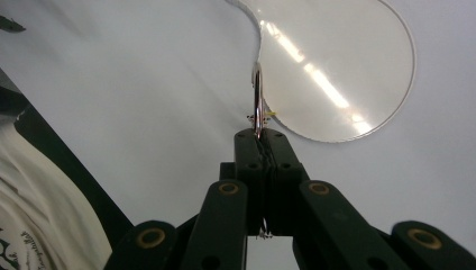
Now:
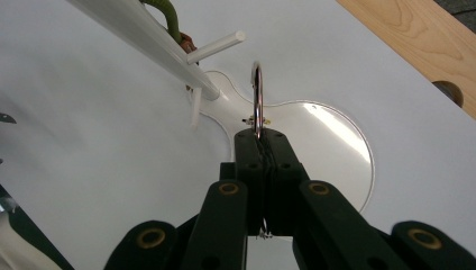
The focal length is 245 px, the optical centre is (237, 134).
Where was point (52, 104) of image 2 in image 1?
out of view
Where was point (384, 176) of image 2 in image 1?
[424, 78]
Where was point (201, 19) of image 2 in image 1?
out of view
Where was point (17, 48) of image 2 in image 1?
out of view
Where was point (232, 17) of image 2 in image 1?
out of view
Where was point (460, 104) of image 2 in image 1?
out of view
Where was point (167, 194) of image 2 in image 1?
[187, 89]
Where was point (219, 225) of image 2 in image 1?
on the gripper
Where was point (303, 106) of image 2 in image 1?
out of view
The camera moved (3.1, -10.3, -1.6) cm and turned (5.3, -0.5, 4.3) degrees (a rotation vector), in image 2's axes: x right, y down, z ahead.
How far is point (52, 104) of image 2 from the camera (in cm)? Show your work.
Same point in image 1: out of view, so can't triangulate
Depth by eye ≈ 34.9 cm
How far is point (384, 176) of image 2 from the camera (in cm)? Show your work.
Same point in image 1: (424, 78)
Lens distortion: small
Corrected for the turn = (424, 78) rotated by (-5.3, 0.5, -4.3) degrees = (420, 87)
Shift in y = 87 − 176 = -89 px
Pixels from centre = 87 − 134 = -47 px
Depth = (focal length × move down − pixels from centre × move ahead) / shift = (245 × (-10.3) − (-47) × (-1.6)) / (-89) = (-2523.5 − 75.2) / (-89) = -2598.7 / (-89) = 29.2 cm
